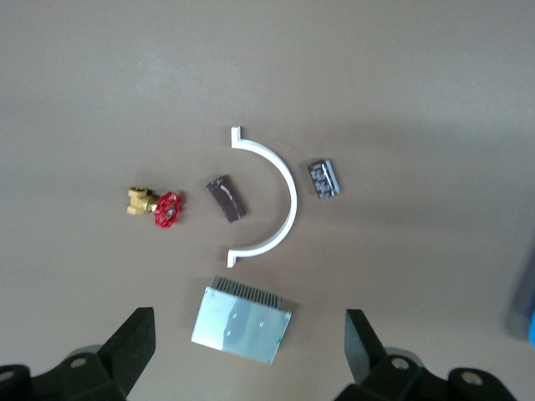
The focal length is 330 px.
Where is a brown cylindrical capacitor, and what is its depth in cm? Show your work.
Position in the image: (226, 200)
Edge pixels: (215, 178), (239, 219)
Size in the image = √((239 − 215)² + (219 − 178)²) = 48 px
Actual size ≈ 6.4 cm
Depth = focal length × actual size ÷ size in the image = 330 × 6.4 ÷ 48 = 44.0 cm
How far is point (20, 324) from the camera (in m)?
0.55
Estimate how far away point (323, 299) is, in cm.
50.0
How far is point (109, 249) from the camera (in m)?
0.50
